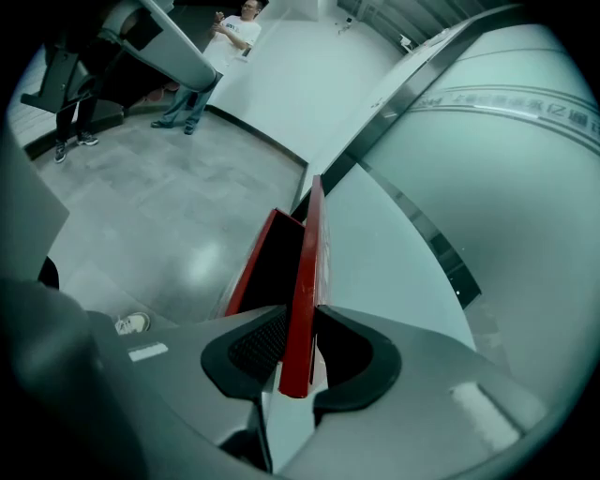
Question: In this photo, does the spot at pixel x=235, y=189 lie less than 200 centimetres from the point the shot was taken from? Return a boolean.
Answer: True

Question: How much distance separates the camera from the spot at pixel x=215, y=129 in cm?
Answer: 177 centimetres.

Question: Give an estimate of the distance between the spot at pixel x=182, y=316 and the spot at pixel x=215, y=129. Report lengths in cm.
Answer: 261 centimetres.

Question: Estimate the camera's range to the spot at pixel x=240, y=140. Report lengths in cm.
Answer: 204 centimetres.

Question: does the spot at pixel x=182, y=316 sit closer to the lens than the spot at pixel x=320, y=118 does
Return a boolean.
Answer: True

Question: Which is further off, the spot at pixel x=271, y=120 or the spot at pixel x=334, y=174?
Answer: The spot at pixel x=271, y=120.

